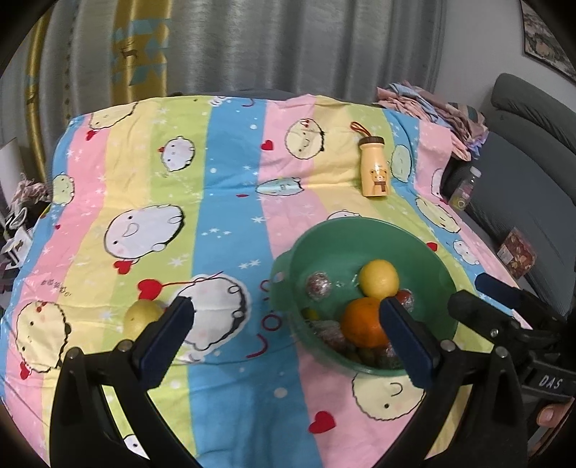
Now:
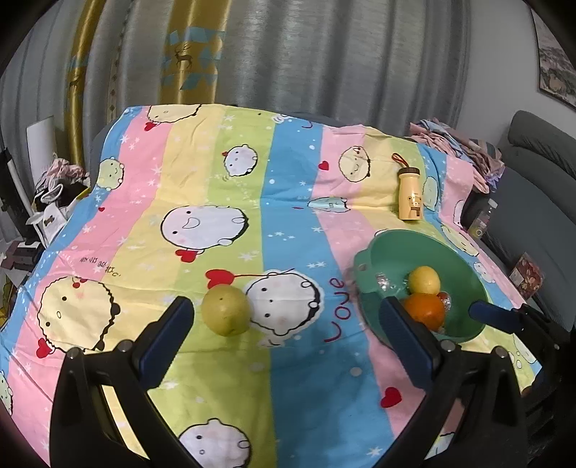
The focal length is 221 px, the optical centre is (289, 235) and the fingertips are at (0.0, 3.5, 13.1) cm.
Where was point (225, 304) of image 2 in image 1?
[139, 324]
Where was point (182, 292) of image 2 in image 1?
[116, 307]
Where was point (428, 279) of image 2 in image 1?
[382, 277]
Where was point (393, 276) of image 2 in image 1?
[341, 272]
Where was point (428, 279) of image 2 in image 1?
[382, 278]
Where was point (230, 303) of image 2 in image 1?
[141, 322]
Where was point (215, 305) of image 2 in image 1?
[131, 325]
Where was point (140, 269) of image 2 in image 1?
[85, 286]
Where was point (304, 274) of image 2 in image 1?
[233, 277]
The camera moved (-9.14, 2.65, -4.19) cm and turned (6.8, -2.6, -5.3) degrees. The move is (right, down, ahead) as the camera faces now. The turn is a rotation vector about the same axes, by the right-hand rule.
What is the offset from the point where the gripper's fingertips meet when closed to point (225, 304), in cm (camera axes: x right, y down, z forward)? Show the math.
In image 1: (139, 324)
Lens distortion: too large to triangulate
Depth: about 20.8 cm
Right of the camera: about -6.4 cm
Down from the camera: about 7.0 cm
From the fingertips = (right, down, depth) - fingertips = (-6.4, 7.0, 20.8) - (0.0, 3.5, 13.1) = (-6.4, 3.5, 7.7) cm
Between the fingers? no
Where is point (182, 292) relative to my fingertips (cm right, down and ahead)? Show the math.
In image 1: (116, 307)
Lens distortion: too large to triangulate
Depth: about 26.0 cm
Right of the camera: about -14.0 cm
Down from the camera: about 7.5 cm
From the fingertips = (right, down, depth) - fingertips = (-14.0, 7.5, 26.0) - (0.0, 3.5, 13.1) = (-14.0, 4.0, 12.9) cm
Between the fingers? no
